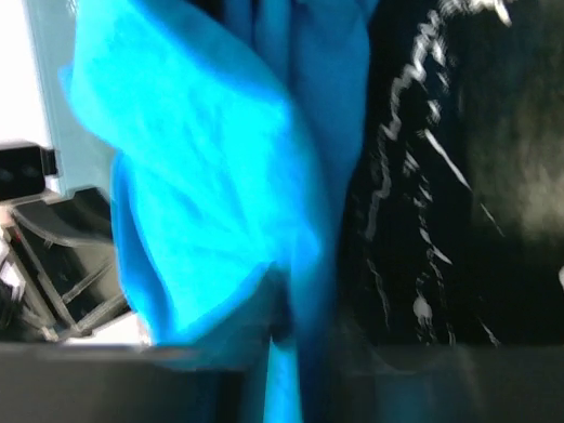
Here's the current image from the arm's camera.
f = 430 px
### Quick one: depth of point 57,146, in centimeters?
About 68.0 centimeters.

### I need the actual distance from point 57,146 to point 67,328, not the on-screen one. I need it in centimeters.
About 47.9 centimeters.

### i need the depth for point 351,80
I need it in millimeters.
About 117 millimeters.

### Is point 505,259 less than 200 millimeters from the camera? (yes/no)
Yes.

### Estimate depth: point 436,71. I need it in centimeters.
About 10.2 centimeters.

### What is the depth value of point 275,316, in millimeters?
About 101 millimeters.

